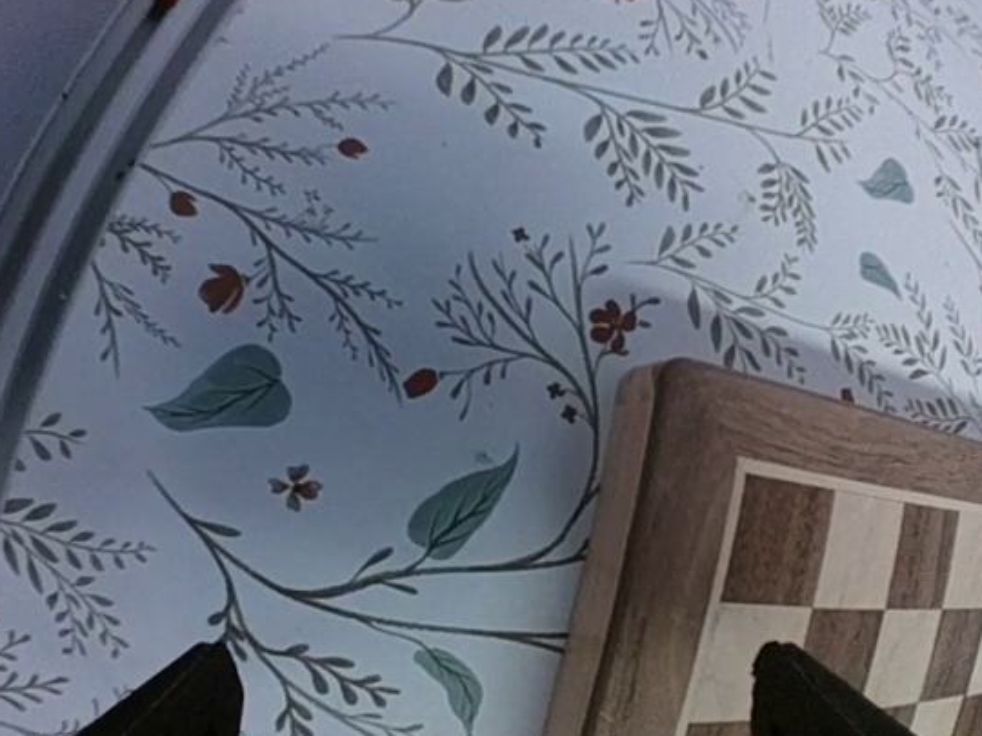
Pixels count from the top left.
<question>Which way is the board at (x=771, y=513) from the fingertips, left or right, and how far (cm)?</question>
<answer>It's 6.6 centimetres to the right.</answer>
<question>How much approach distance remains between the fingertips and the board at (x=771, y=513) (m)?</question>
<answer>Close to 0.045 metres.</answer>
